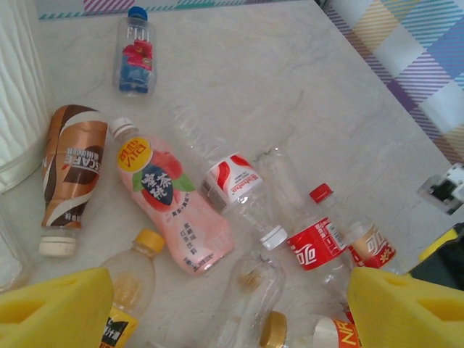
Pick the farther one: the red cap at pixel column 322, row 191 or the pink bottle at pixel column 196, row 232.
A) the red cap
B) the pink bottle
A)
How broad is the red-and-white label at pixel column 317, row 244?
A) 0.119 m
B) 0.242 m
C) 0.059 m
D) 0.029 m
C)
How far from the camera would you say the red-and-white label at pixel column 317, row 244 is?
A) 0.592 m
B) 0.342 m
B)
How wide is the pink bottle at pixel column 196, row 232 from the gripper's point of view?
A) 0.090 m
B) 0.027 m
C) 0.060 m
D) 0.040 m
C)
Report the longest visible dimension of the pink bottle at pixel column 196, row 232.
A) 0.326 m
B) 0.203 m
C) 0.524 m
B)
